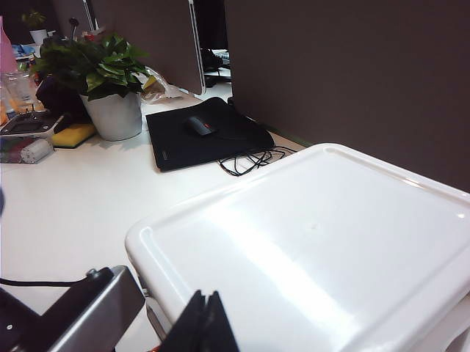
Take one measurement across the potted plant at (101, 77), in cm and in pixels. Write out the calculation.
True size ≈ 18.4 cm
Edges: (82, 97), (133, 46)
Size in the image = √((133 − 82)² + (97 − 46)²) = 72 px
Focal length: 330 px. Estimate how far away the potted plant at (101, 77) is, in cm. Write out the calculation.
Distance from the camera = focal length × true size / size in the image = 330 × 18.4 / 72 = 84.3 cm
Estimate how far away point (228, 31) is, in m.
0.89
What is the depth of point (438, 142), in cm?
51.6
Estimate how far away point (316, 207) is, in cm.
18.9
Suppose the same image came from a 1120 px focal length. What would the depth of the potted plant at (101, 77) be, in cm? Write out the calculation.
Distance from the camera = focal length × true size / size in the image = 1120 × 18.4 / 72 = 286.2 cm
